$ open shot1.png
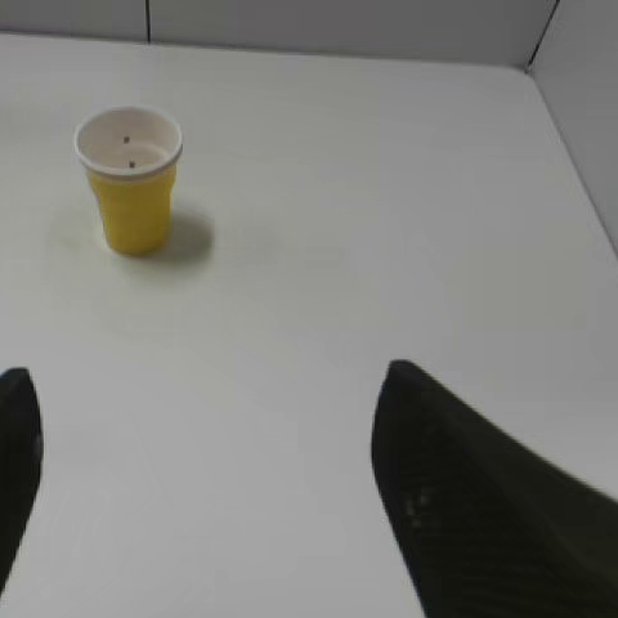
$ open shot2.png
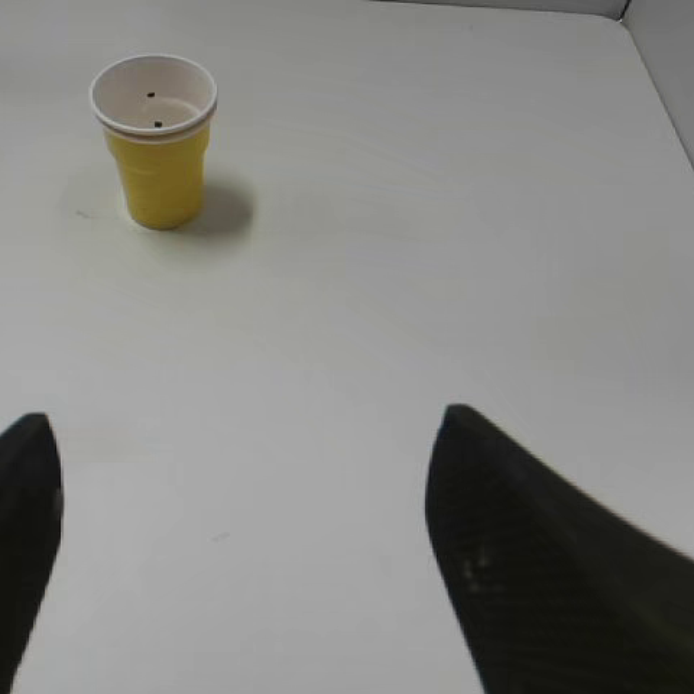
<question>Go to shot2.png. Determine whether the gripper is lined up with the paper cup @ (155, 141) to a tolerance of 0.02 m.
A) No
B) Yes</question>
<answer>A)</answer>
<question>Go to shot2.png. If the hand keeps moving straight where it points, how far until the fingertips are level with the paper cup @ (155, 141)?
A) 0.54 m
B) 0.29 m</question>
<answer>B)</answer>
